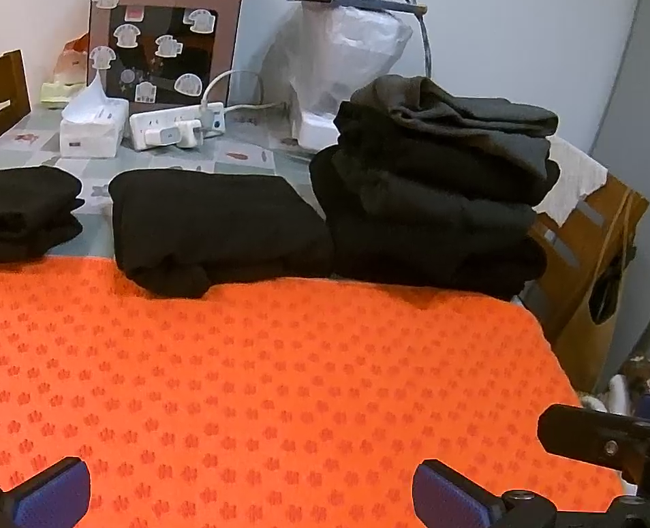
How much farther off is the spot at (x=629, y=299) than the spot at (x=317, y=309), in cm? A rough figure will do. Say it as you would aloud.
Seventy-two centimetres

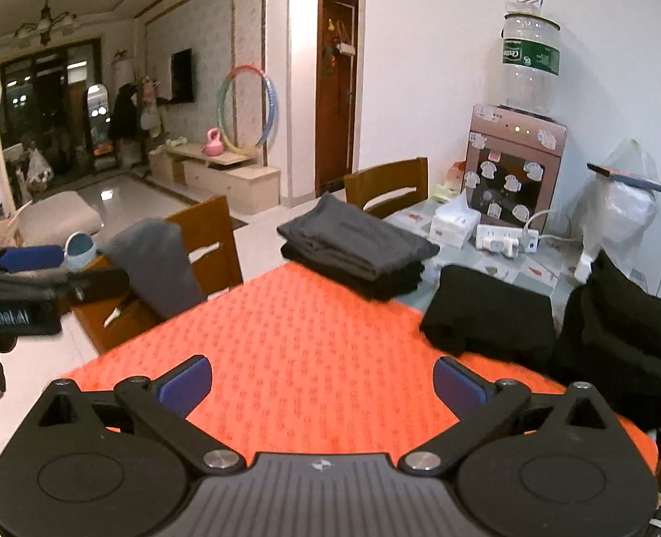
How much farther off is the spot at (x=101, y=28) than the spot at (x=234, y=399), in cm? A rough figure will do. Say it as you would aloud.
Three hundred fourteen centimetres

